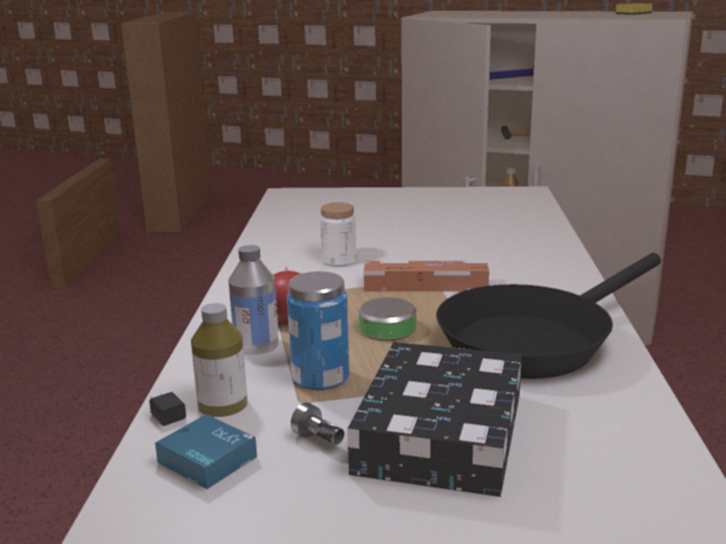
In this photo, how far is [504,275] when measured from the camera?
1.400 meters

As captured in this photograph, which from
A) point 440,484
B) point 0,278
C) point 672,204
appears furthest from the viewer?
point 672,204

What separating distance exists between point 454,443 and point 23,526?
55.63 inches

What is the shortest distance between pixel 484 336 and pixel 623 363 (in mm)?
193

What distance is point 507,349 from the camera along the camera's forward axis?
3.704 feet

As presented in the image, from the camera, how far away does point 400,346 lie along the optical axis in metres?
1.021

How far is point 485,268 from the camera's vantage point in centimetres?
132.7

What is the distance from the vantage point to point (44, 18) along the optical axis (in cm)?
515.1

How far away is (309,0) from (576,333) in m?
3.683

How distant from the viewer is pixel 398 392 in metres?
0.916

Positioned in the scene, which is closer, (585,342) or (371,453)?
(371,453)

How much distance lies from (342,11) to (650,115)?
2412mm

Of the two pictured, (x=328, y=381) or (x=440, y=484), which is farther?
(x=328, y=381)

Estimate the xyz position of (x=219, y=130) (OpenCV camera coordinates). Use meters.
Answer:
(-0.870, -0.859, 4.950)

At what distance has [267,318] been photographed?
1128 mm

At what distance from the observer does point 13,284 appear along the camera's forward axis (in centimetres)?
326.1

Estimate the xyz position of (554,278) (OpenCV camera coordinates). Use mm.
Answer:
(323, 11, 1379)
